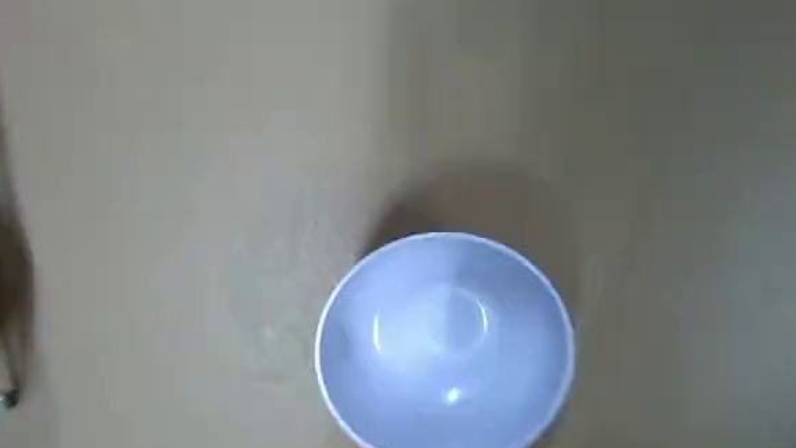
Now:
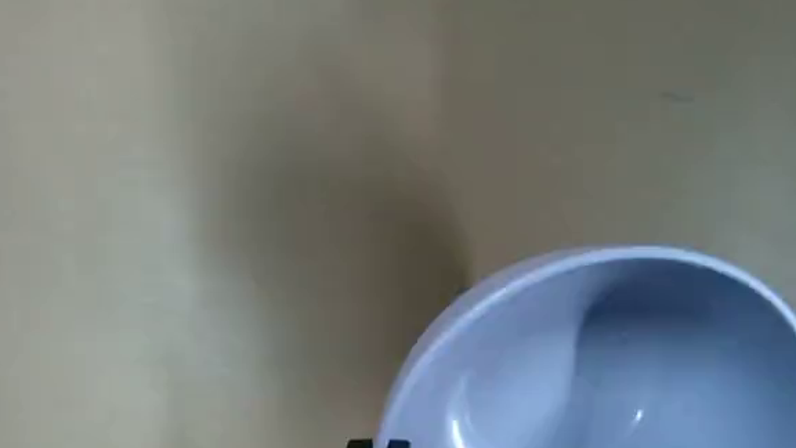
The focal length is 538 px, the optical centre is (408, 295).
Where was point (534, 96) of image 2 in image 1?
[734, 141]
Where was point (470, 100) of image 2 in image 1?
[685, 141]
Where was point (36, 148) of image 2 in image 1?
[362, 149]
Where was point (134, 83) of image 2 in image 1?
[441, 109]
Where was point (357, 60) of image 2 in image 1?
[605, 105]
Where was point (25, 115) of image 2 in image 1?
[360, 125]
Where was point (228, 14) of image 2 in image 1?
[518, 65]
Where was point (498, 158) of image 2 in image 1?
[699, 186]
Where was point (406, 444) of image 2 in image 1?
on the gripper
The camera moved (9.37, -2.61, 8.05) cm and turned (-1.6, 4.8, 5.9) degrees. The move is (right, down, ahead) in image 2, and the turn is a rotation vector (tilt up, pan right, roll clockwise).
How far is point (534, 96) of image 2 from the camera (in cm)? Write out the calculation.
Same point in image 1: (734, 141)
Lens distortion: small
With the camera's turn undone = (734, 141) rotated by (1.6, -4.8, -5.9) degrees = (661, 102)
Disparity in x = 661 − 534 = 127 px
Pixels from centre = 661 − 408 = 253 px
Depth = (focal length × move right − pixels from centre × move ahead) / disparity = (538 × 9.37 − 253 × 8.05) / 127 = (5041.06 − 2036.65) / 127 = 3004.41 / 127 = 23.7 cm
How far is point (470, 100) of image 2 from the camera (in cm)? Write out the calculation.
Same point in image 1: (685, 141)
Lens distortion: small
With the camera's turn undone = (685, 141) rotated by (1.6, -4.8, -5.9) degrees = (615, 106)
Disparity in x = 615 − 470 = 145 px
Pixels from centre = 615 − 408 = 207 px
Depth = (focal length × move right − pixels from centre × move ahead) / disparity = (538 × 9.37 − 207 × 8.05) / 145 = (5041.06 − 1666.35) / 145 = 3374.71 / 145 = 23.3 cm
